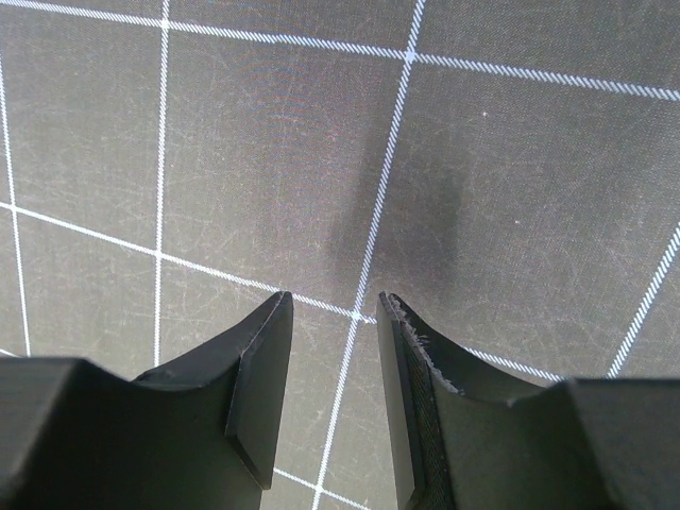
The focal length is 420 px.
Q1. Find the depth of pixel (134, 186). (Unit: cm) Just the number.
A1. 21.0

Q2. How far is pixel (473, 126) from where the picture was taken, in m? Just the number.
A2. 0.152

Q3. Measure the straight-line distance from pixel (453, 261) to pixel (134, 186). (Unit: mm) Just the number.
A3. 160

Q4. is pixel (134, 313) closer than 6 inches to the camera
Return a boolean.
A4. false

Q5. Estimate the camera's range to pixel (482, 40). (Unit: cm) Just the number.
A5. 14.4

